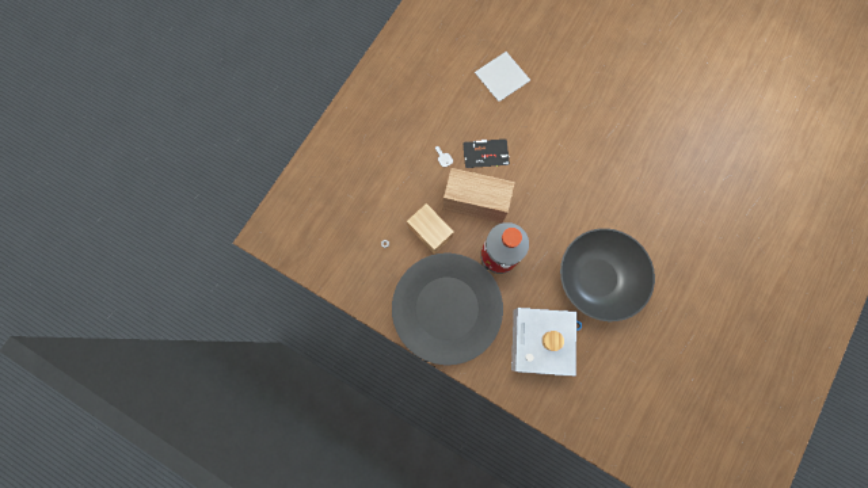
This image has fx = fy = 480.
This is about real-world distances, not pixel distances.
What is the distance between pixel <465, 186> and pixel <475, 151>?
125 mm
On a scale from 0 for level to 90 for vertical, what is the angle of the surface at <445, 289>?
0 deg
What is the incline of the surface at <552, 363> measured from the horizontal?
0 deg
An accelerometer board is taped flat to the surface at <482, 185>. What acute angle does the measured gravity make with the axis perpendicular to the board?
0 deg
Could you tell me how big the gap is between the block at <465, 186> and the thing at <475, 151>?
35 mm
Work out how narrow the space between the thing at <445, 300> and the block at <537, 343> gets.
21 mm
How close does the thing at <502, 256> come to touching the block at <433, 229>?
57 mm
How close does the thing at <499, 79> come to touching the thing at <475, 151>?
79 mm
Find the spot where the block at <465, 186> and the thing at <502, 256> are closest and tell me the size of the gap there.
26 mm
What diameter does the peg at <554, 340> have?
32 mm
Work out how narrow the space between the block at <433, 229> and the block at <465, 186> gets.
23 mm
